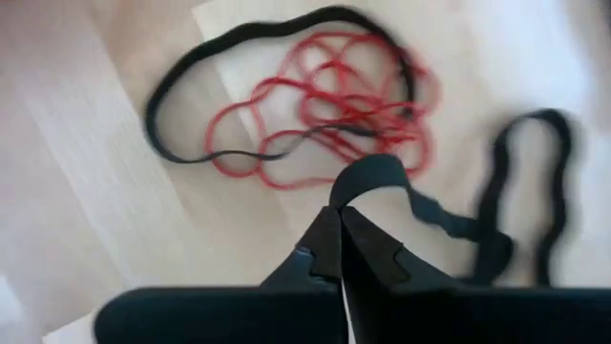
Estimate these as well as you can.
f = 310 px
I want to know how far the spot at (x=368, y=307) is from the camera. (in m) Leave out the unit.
0.069

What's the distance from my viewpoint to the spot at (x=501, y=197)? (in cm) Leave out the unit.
18.9

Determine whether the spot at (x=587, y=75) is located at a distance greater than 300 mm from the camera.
No.

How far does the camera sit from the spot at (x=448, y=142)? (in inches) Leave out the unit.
7.2

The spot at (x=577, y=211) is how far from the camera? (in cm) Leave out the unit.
19.7

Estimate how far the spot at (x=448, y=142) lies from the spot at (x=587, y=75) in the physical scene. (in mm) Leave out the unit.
104

